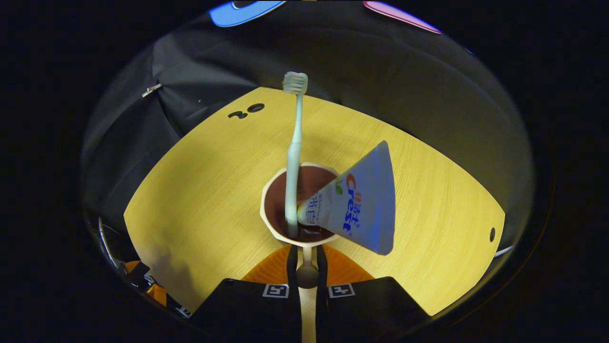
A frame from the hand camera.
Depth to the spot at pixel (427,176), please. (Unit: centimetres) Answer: 24.5 centimetres.
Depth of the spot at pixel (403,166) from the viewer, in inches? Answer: 10.3 inches.
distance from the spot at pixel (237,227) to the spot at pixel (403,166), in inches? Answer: 13.2 inches.
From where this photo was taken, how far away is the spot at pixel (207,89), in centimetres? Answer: 47.3 centimetres.
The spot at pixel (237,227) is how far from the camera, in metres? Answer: 0.228 metres.
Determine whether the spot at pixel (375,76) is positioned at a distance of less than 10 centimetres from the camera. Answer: No.
